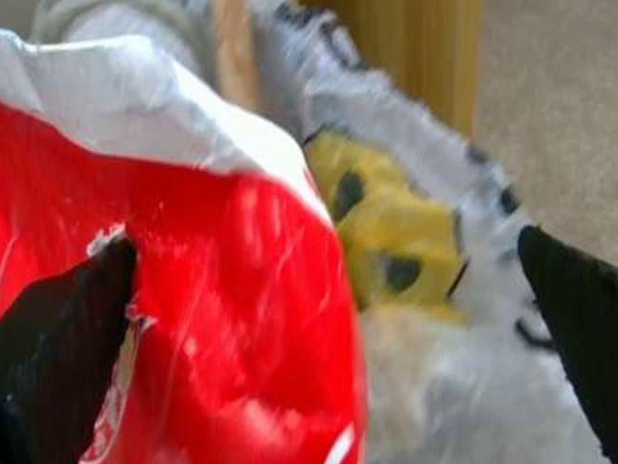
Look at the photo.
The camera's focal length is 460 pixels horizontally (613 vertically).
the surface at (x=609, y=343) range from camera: 9 cm
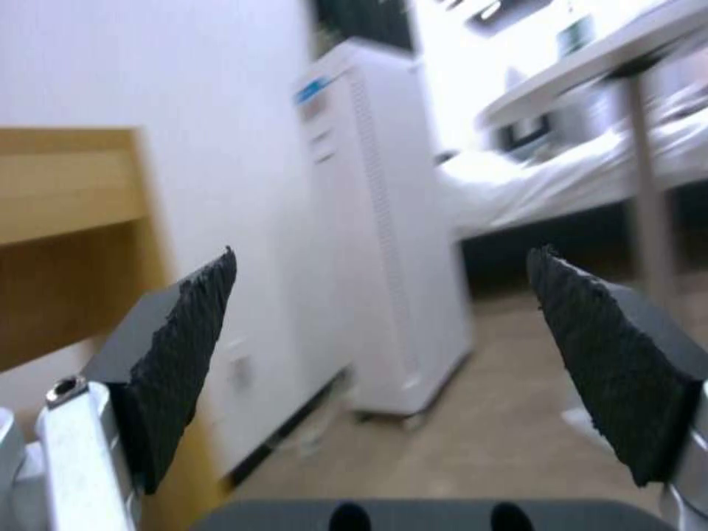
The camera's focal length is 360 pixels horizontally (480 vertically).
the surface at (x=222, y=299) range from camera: 12 cm
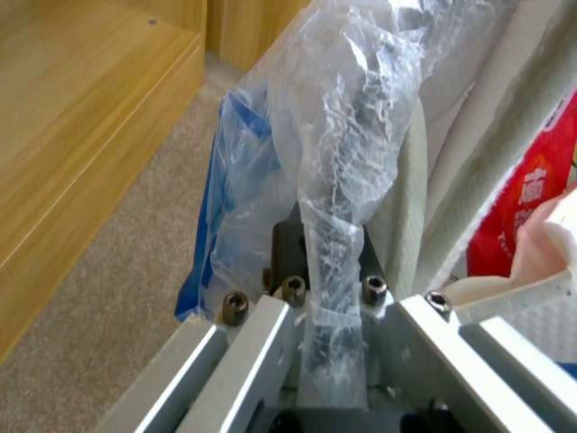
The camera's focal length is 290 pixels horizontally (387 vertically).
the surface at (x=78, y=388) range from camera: 32 cm
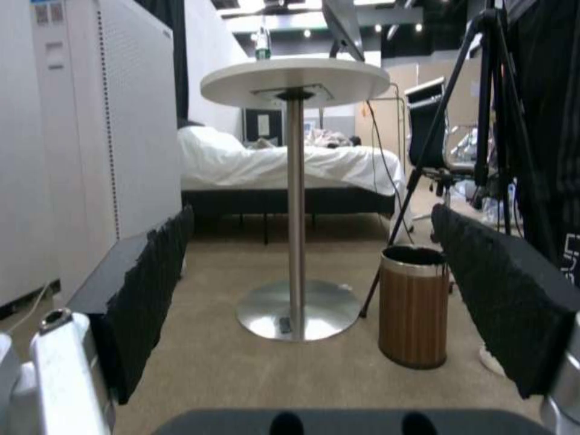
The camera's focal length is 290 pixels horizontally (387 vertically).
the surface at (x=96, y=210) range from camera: 121 cm
